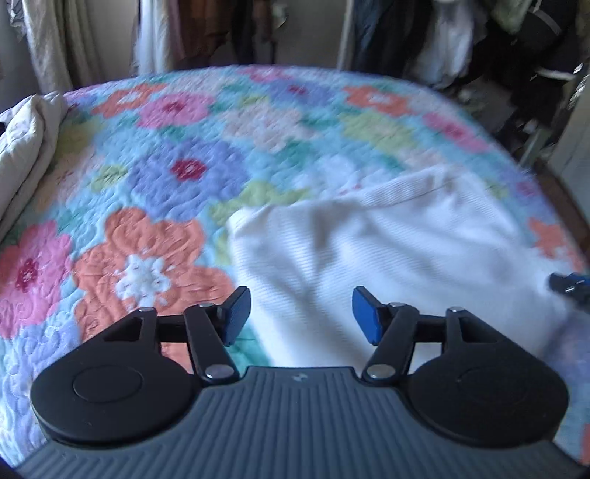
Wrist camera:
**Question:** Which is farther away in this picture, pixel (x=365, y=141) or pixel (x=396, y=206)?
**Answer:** pixel (x=365, y=141)

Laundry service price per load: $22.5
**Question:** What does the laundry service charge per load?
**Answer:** The laundry service charges $22.5 per load.

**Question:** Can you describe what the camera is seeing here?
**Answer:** A piece of white fabric lies on a colorful floral quilt, with the black gripper's jaws in the foreground. Clothes appear to be hanging in the blurry background, and another dark device reaches in at the right edge near the fabric.

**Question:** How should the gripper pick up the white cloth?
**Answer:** Pinch a raised fold or edge of the cloth gently and lift slowly, taking care not to grab the cover underneath.

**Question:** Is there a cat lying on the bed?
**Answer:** No, there isn't.

